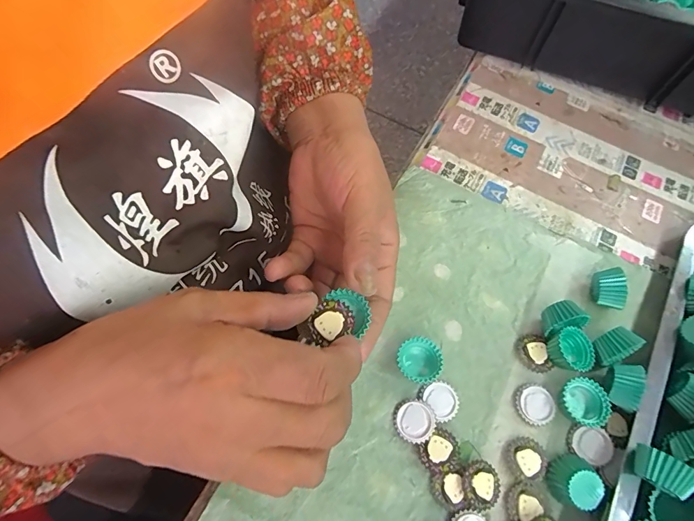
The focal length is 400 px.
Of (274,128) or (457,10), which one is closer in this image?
(274,128)

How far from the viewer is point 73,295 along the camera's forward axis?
195 mm

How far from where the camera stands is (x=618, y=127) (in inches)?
15.96

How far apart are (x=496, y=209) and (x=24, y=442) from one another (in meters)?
0.350

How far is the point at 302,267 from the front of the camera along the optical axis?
27.9 centimetres

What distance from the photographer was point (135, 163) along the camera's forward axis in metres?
0.219

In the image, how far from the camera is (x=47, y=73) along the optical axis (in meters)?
0.167

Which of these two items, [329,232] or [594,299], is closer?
[329,232]

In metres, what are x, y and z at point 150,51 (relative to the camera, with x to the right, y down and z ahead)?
(-0.098, -0.104, 0.199)

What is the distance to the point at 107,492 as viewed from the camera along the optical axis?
32.4 cm

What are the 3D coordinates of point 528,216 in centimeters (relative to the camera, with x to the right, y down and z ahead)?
(16.1, -3.9, 35.5)

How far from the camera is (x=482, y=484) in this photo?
0.261 metres

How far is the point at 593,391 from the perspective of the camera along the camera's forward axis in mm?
285

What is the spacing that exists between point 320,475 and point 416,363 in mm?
131

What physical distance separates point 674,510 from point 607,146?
12.17 inches

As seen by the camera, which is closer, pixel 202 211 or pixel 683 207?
pixel 202 211

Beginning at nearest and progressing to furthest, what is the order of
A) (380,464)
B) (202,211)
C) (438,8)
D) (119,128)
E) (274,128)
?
(119,128)
(202,211)
(380,464)
(274,128)
(438,8)

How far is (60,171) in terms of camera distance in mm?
192

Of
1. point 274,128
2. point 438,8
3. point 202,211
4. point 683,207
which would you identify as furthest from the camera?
point 438,8

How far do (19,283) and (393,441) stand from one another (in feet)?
0.765

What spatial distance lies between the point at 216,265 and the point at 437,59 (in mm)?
1533

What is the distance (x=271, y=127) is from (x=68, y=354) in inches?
8.50

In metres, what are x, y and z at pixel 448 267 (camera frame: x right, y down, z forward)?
(0.084, 0.006, 0.330)
